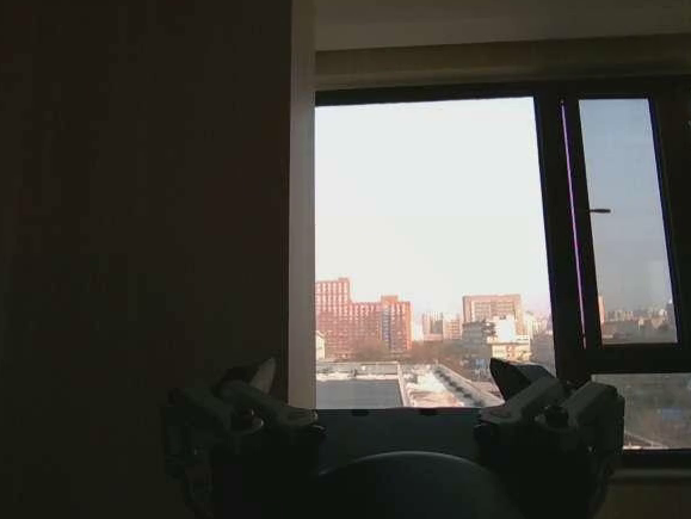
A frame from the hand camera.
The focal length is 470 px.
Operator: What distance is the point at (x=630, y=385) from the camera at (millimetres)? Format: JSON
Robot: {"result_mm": 2124}
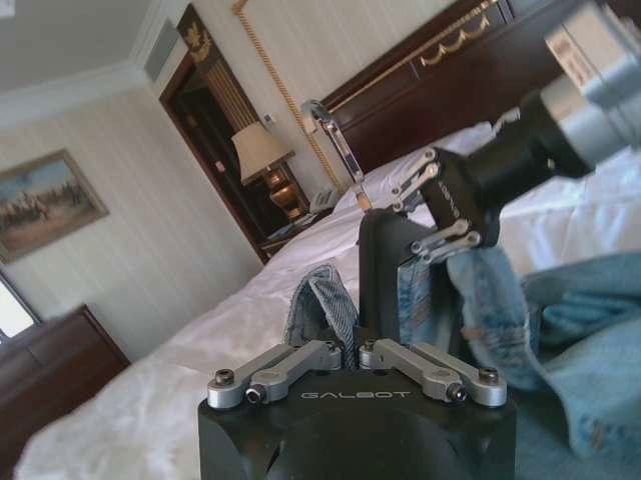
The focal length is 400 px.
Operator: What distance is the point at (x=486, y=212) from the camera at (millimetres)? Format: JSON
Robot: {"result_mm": 320}
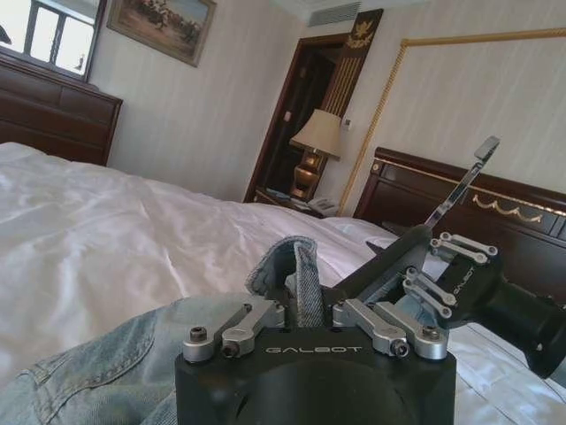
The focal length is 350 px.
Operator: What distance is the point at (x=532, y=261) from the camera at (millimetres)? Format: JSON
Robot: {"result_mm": 1709}
